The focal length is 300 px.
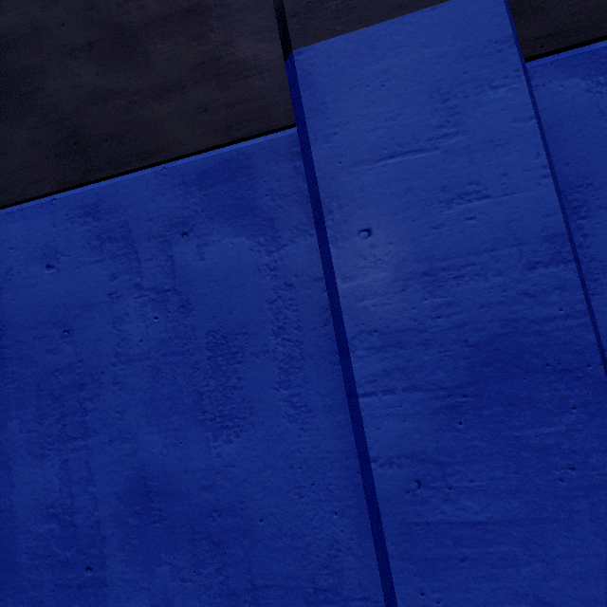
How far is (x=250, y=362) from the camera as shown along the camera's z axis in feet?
6.07

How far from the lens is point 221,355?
1882 mm

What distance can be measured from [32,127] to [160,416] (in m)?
2.32

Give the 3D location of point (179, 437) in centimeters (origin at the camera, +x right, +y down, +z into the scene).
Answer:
(-77, 83, 189)

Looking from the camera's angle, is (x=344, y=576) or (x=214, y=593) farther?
(x=214, y=593)

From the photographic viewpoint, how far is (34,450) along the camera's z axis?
6.71ft

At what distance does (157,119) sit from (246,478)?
2410mm

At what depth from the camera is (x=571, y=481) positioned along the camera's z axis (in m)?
1.11

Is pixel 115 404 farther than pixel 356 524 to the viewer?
Yes

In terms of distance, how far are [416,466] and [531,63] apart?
224cm

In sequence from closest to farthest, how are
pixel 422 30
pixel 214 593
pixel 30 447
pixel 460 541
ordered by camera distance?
pixel 460 541 → pixel 422 30 → pixel 214 593 → pixel 30 447

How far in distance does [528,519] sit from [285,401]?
1.18m

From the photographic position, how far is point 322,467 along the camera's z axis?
1.74 meters

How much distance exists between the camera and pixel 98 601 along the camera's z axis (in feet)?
6.22

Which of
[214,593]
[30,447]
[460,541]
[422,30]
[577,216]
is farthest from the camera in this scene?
[30,447]

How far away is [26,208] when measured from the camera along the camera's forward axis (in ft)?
7.23

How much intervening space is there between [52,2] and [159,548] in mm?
3946

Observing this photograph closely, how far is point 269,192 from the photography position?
191 cm

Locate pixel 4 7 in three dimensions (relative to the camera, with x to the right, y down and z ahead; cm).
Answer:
(-234, -232, 238)

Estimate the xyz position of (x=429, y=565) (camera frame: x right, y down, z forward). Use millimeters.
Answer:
(481, 1004, 1162)

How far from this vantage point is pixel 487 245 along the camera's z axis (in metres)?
1.21

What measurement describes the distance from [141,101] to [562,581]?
332cm

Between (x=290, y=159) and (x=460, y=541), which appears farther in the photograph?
(x=290, y=159)
